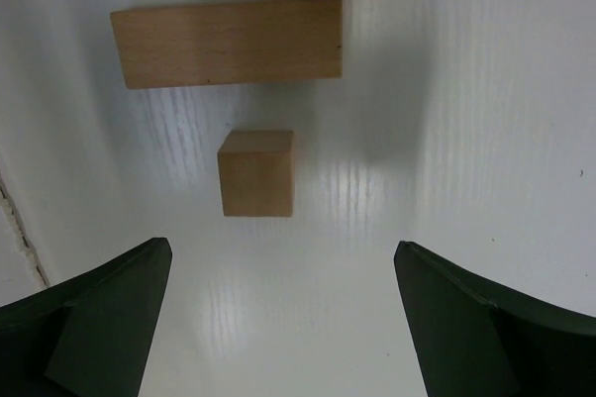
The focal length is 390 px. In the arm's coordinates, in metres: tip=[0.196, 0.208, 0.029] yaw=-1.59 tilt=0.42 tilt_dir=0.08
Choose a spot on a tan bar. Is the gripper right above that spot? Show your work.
Tan bar: at (230, 42)
Where the gripper would land: (281, 224)
Offset right in the image ≈ -0.020 m
Offset up in the image ≈ 0.074 m
Image right, in the arm's axes = (cos(yaw), sin(yaw)) = (cos(-1.59), sin(-1.59)) = (-0.019, -1.000)
Image up, in the arm's axes = (-sin(yaw), cos(yaw)) = (1.000, -0.019)
Move = offset right · image right + offset up · image up = -0.020 · (-0.019, -1.000) + 0.074 · (1.000, -0.019) = (0.074, 0.019) m
Goal = tip + move = (0.196, 0.208) + (0.074, 0.019) = (0.270, 0.227) m
Distance to move = √(0.074² + 0.019²) = 0.076 m
Lined up (within 0.02 m)? 0.076 ≥ 0.02, so no
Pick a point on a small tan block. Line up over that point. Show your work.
Small tan block: at (256, 171)
Where the gripper would land: (281, 224)
Offset right in the image ≈ -0.010 m
Offset up in the image ≈ 0.025 m
Image right, in the arm's axes = (cos(yaw), sin(yaw)) = (cos(-1.59), sin(-1.59)) = (-0.019, -1.000)
Image up, in the arm's axes = (-sin(yaw), cos(yaw)) = (1.000, -0.019)
Move = offset right · image right + offset up · image up = -0.010 · (-0.019, -1.000) + 0.025 · (1.000, -0.019) = (0.025, 0.010) m
Goal = tip + move = (0.196, 0.208) + (0.025, 0.010) = (0.221, 0.218) m
Distance to move = √(0.025² + 0.010²) = 0.027 m
Already lined up (within 0.02 m)? 0.027 ≥ 0.02, so no
